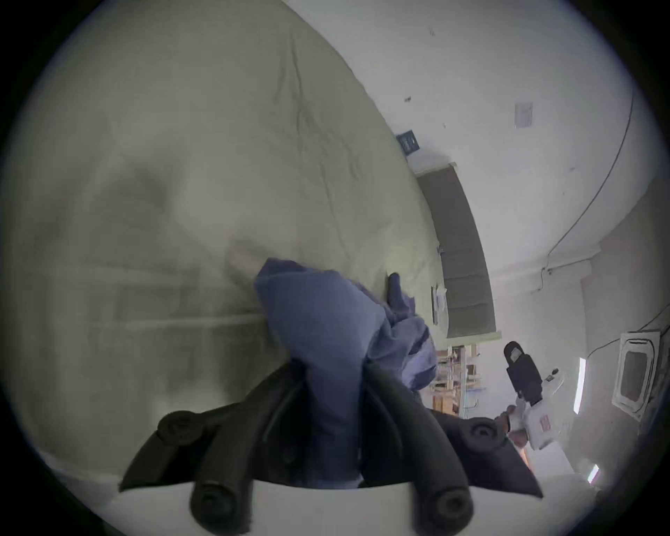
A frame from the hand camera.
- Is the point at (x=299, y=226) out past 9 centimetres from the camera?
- yep
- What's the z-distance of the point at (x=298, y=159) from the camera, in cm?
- 16.0 centimetres
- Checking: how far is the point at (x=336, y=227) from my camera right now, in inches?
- 8.0 inches
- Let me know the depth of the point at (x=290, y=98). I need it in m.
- 0.157 metres
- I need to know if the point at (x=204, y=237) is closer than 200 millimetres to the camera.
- yep
